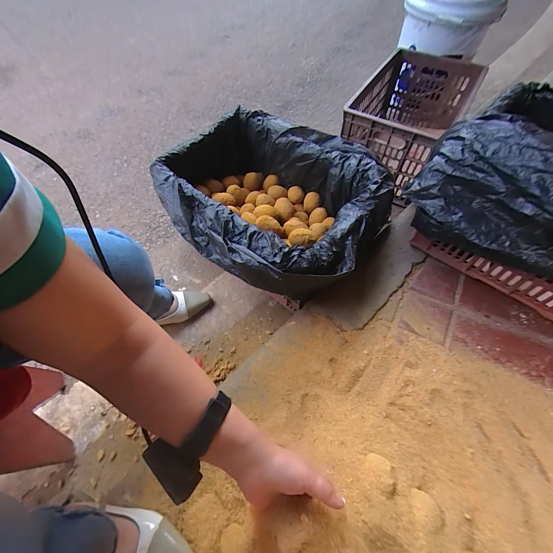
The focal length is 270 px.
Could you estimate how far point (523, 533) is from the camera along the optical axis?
14.80 inches

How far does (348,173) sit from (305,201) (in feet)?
0.531

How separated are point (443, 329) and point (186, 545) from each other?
22.85 inches

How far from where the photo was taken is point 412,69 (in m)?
0.943

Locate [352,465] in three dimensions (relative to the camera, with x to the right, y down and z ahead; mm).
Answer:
(116, 287, 404)

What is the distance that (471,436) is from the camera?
1.458 ft

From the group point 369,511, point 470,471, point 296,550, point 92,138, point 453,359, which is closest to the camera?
point 296,550

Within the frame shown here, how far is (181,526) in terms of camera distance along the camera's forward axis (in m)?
0.422

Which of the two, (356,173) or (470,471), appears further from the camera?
(356,173)

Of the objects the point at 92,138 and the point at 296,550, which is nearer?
the point at 296,550

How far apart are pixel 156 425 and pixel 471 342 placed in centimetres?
57.4

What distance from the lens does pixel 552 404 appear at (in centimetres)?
46.3

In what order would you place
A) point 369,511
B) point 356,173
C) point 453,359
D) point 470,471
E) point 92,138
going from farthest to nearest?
point 92,138 > point 356,173 > point 453,359 > point 470,471 > point 369,511

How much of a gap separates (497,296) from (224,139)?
766mm

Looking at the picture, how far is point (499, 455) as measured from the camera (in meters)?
0.432

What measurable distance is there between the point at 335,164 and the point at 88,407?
0.807 metres

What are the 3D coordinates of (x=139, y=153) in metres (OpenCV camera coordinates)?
(-0.555, -0.502, 1.083)

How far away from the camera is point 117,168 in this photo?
3.371ft

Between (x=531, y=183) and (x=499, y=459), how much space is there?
432 millimetres

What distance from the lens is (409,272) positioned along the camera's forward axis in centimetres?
62.8

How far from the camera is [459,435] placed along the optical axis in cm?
44.3

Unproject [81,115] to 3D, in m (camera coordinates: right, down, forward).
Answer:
(-0.862, -0.711, 1.179)
